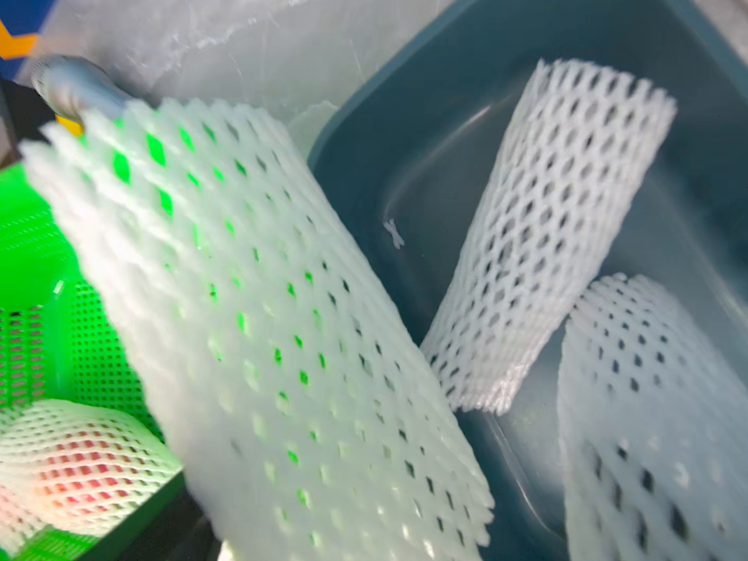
The axial distance from the jaws to the green basket @ 18,340 is 18.9 centimeters.
The side offset from the fingertips to the green basket @ 18,340 works out to 35.7 centimeters to the left.
